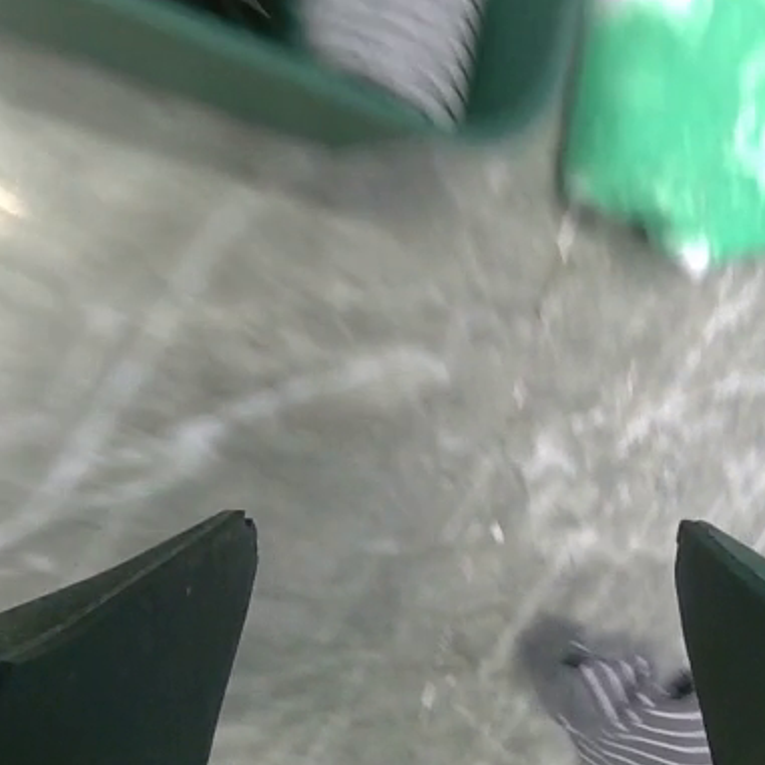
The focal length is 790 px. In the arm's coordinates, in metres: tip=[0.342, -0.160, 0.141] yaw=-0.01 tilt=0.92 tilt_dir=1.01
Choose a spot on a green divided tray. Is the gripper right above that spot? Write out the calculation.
Green divided tray: pixel (59, 3)
Spot straight below the gripper: (254, 446)
Offset right in the image ≈ -0.056 m
Offset up in the image ≈ 0.104 m
Image right, in the arm's axes = (cos(yaw), sin(yaw)) = (cos(-0.01), sin(-0.01)) = (1.000, -0.010)
Image up, in the arm's axes = (-sin(yaw), cos(yaw)) = (0.010, 1.000)
Move = offset right × image right + offset up × image up = -0.056 × (1.000, -0.010) + 0.104 × (0.010, 1.000) = (-0.055, 0.105) m
Goal = tip + move = (0.342, -0.160) + (-0.055, 0.105) = (0.287, -0.055) m
Distance to move = √((-0.055)² + 0.105²) = 0.119 m
Lined up (within 0.02 m)? 0.119 ≥ 0.02, so no
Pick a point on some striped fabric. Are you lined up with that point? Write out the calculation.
Striped fabric: pixel (633, 727)
Spot straight below the gripper: (254, 446)
Offset right in the image ≈ 0.120 m
Offset up in the image ≈ -0.107 m
Image right, in the arm's axes = (cos(yaw), sin(yaw)) = (cos(-0.01), sin(-0.01)) = (1.000, -0.010)
Image up, in the arm's axes = (-sin(yaw), cos(yaw)) = (0.010, 1.000)
Move = offset right × image right + offset up × image up = 0.120 × (1.000, -0.010) + (-0.107) × (0.010, 1.000) = (0.119, -0.108) m
Goal = tip + move = (0.342, -0.160) + (0.119, -0.108) = (0.461, -0.268) m
Distance to move = √(0.119² + (-0.108)²) = 0.161 m
Lined up (within 0.02 m)? 0.161 ≥ 0.02, so no
